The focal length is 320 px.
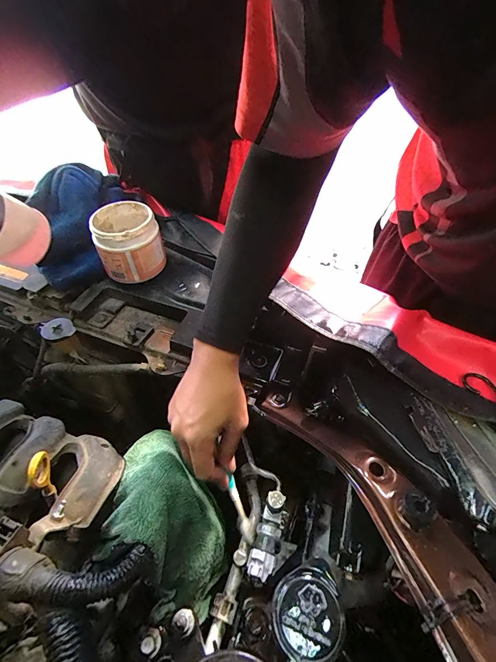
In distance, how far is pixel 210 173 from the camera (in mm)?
557

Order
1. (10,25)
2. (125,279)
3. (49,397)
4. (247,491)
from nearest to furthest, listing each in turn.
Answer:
(10,25) → (247,491) → (125,279) → (49,397)

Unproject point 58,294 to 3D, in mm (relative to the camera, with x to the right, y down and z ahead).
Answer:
(-294, -56, 502)

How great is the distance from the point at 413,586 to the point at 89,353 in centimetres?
51.3

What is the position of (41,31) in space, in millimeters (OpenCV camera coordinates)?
(-180, -262, 283)

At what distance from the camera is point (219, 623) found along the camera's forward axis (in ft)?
1.146

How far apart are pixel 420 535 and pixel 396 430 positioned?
0.313ft

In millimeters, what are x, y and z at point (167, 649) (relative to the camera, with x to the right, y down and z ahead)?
(-77, 303, 308)

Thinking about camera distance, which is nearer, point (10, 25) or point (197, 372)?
point (10, 25)

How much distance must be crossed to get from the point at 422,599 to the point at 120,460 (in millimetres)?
314

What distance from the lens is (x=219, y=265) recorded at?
0.378 m

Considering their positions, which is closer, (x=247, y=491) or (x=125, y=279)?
(x=247, y=491)

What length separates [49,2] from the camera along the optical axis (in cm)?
30.0

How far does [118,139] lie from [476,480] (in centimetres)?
64.8

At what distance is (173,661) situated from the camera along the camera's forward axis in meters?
0.301

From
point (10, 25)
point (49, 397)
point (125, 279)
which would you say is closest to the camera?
point (10, 25)

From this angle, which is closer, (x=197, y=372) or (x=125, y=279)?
(x=197, y=372)

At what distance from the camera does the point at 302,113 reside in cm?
26.1

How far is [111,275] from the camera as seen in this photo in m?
0.510

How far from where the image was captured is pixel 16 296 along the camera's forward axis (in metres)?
0.535

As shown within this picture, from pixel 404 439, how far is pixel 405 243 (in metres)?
0.252

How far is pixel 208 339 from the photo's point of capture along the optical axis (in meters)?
0.384

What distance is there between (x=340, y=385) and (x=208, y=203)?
40.5cm
